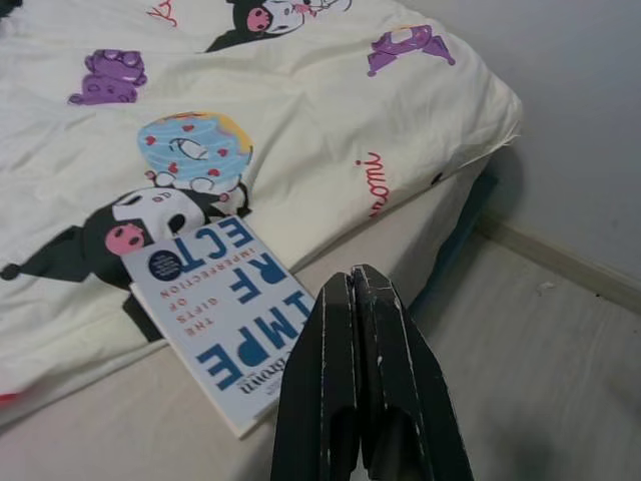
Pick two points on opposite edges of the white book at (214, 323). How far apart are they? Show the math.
Physical size: about 13.8 cm
Opposite edges: (175, 352), (287, 271)
Size in pixels = sqrt((287 - 175)^2 + (352 - 271)^2) = 138 px
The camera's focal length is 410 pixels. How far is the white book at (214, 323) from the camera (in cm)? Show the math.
Distance = focal length * physical size / size in pixels = 410 * 13.8 / 138 = 41.0 cm
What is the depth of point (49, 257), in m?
0.416
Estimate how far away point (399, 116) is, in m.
0.520
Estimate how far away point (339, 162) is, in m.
0.499
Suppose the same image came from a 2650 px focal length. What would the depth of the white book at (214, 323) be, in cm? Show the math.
Distance = focal length * physical size / size in pixels = 2650 * 13.8 / 138 = 265.0 cm
